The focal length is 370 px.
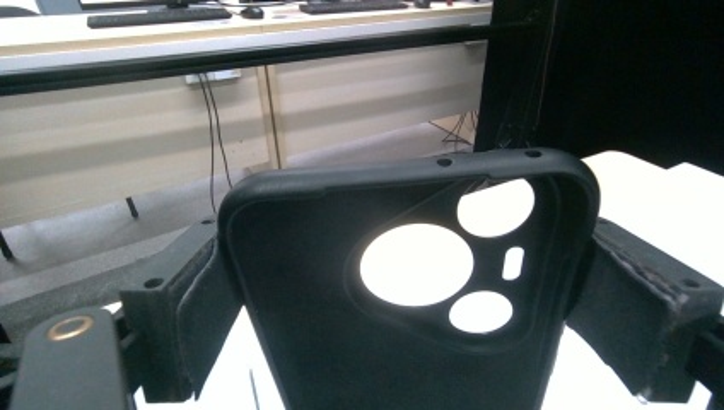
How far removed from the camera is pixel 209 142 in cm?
130.5

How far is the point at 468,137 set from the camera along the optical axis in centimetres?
216.8

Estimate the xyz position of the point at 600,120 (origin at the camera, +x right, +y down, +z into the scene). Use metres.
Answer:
(0.852, -0.304, 1.322)

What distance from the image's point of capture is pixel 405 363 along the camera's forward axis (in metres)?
0.096

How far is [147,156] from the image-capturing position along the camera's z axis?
122.3 cm

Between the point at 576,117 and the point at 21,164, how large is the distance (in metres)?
1.848

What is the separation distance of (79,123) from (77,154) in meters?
0.098

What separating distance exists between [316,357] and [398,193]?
0.164 feet

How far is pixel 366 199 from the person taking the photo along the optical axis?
76mm

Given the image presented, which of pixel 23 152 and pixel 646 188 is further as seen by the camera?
pixel 23 152

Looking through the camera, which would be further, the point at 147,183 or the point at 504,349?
the point at 147,183

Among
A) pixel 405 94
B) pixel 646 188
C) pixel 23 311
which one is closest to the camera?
pixel 646 188

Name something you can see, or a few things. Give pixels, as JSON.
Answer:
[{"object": "black phone case", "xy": [376, 299]}]

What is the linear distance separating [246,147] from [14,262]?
39.55 inches

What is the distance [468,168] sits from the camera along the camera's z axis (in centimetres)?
7.4

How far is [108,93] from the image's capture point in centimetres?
108.2

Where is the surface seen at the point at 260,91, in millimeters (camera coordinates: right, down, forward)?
(-365, -405, 1318)

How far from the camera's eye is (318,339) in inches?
3.64
